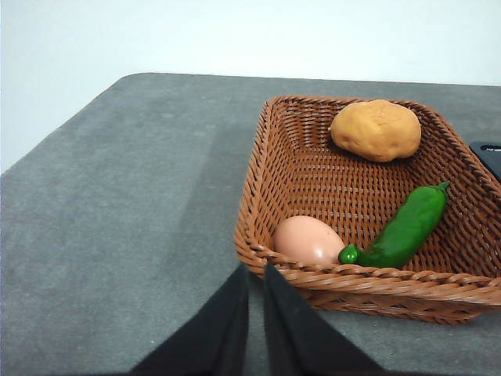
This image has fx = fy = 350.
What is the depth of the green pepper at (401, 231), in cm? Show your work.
Actual span ≈ 3.0 cm
Edge pixels: (391, 218), (417, 250)
Span in the image = √((417 − 391)² + (250 − 218)²) = 41 px
Depth = focal length × actual span ÷ span in the image = 350 × 3.0 ÷ 41 = 25.6 cm
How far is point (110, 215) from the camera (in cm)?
33.1
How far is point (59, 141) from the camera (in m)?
0.45
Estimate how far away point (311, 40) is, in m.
0.68
